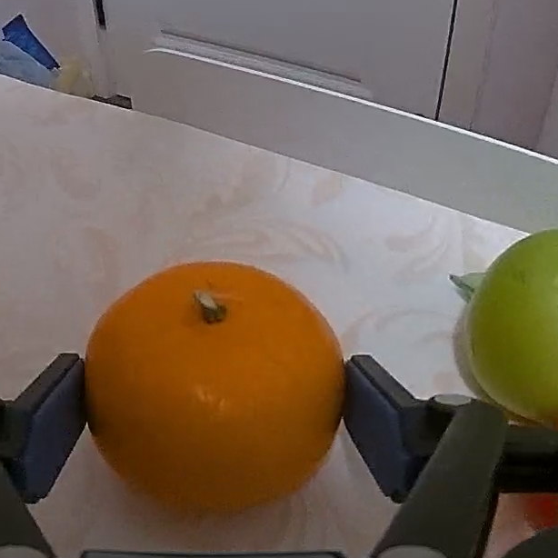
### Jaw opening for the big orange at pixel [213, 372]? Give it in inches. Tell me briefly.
Roughly 1.9 in.

